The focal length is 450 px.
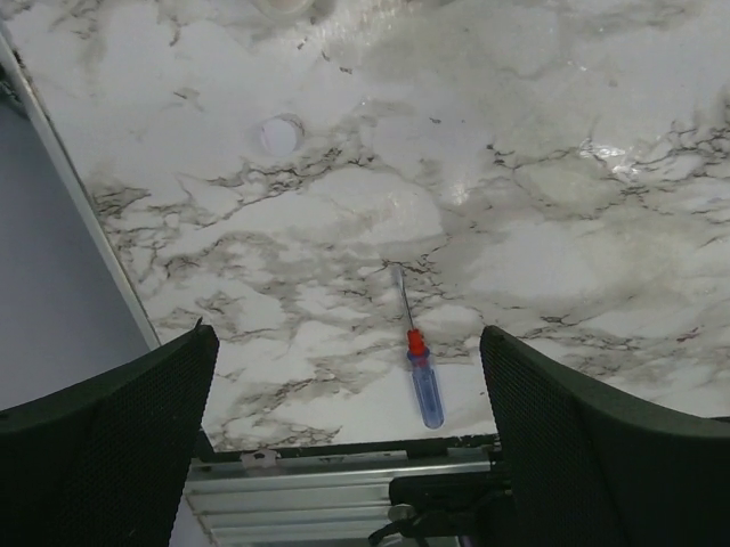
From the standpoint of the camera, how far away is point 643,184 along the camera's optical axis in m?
0.246

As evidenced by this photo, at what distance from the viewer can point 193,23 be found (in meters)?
0.228

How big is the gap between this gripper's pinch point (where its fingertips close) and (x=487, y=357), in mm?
45

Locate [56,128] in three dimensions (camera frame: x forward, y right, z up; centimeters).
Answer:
(26.1, -18.4, 8.9)

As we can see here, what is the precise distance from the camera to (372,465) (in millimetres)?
382

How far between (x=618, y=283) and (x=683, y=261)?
3.8 centimetres

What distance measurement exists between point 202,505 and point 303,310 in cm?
25.3

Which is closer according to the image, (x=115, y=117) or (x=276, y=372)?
(x=115, y=117)

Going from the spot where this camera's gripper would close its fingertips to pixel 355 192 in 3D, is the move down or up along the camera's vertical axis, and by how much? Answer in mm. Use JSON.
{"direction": "up", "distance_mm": 70}

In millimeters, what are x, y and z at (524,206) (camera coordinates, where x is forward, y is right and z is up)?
(259, 90, 42)

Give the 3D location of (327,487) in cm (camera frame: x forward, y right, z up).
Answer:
(39.7, -3.7, -18.6)

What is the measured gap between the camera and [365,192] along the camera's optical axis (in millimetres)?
263

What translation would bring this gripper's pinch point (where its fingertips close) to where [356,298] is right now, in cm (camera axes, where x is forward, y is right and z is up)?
(14.9, -0.2, 0.6)

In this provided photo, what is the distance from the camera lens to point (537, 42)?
0.219 meters

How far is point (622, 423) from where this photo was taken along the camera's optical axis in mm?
69

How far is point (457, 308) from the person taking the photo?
0.295m

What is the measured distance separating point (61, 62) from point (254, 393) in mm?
247

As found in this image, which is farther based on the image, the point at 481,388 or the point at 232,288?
the point at 481,388

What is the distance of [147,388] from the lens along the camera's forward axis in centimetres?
10.2

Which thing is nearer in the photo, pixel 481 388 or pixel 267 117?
pixel 267 117

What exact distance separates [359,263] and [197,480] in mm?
276

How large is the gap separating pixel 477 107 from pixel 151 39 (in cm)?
17.6

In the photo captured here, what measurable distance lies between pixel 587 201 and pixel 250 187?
0.197 metres

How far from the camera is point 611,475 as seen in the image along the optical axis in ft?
0.232

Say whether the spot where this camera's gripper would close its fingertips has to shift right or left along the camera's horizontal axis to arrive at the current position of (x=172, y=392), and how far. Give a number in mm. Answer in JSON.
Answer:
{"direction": "left", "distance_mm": 44}

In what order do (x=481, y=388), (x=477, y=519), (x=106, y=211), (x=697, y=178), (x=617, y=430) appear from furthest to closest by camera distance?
(x=477, y=519) → (x=481, y=388) → (x=106, y=211) → (x=697, y=178) → (x=617, y=430)

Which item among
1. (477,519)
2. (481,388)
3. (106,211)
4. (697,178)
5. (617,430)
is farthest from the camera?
(477,519)
